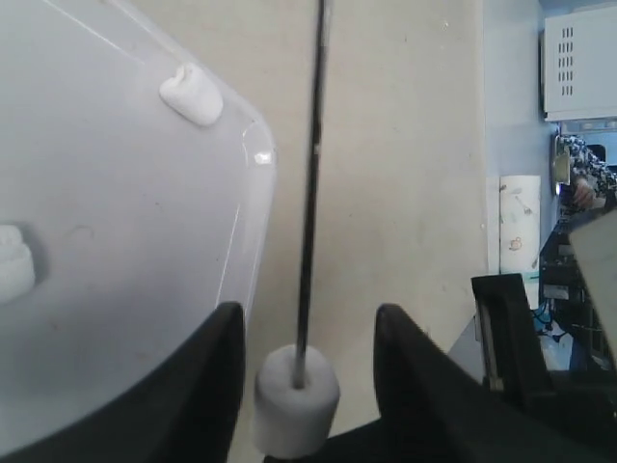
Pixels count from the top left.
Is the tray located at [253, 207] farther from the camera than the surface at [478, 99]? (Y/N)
N.
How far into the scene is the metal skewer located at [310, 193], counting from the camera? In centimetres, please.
33.1
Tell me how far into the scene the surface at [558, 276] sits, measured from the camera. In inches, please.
50.9
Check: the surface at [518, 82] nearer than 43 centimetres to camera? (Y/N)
N.
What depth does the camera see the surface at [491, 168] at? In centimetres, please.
81.3
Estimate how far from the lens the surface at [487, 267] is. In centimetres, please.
78.3
